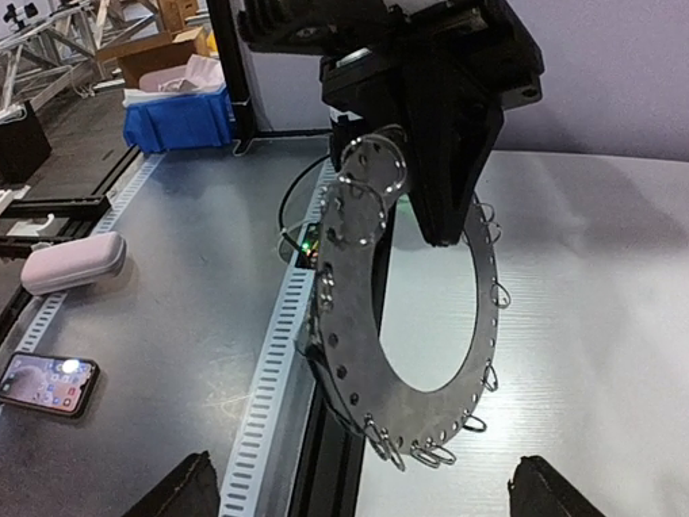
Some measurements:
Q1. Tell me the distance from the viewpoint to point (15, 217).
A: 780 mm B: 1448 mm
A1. A

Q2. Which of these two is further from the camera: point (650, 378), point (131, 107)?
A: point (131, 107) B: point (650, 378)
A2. A

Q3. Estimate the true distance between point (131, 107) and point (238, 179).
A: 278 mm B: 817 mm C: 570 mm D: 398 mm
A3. A

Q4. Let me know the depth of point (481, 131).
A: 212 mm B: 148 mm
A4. A

